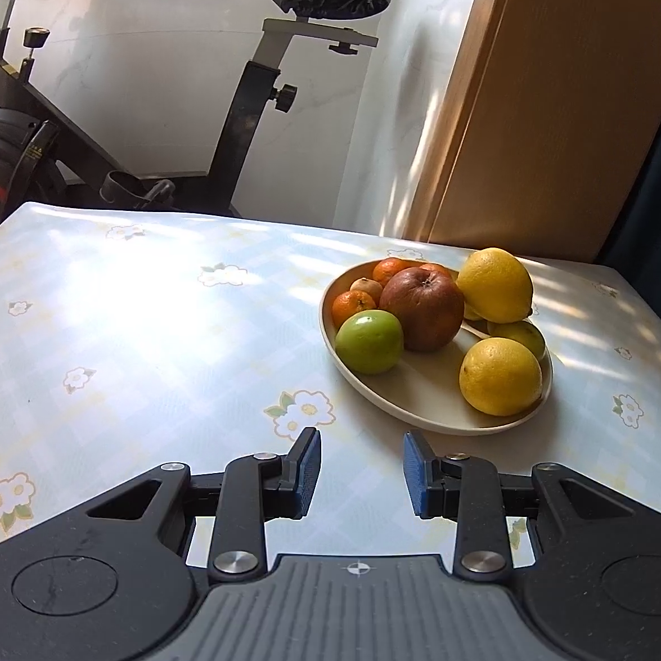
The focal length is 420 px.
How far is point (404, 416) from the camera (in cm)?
26.3
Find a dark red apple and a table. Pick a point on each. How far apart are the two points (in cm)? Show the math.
Dark red apple: at (424, 307), depth ≈ 30.7 cm
Table: at (115, 324), depth ≈ 29.4 cm
Offset across the image ≈ 24.2 cm
Depth offset = 30.7 − 29.4 = 1.3 cm
Straight-line distance = √(offset across the image² + depth offset²) = √(24.2² + 1.3²) = 24.2 cm
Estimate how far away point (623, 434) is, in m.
0.320
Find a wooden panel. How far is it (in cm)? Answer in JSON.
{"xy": [553, 110], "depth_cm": 43.0}
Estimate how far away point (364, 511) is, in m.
0.233
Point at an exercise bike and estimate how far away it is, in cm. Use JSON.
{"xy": [30, 144], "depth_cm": 55.1}
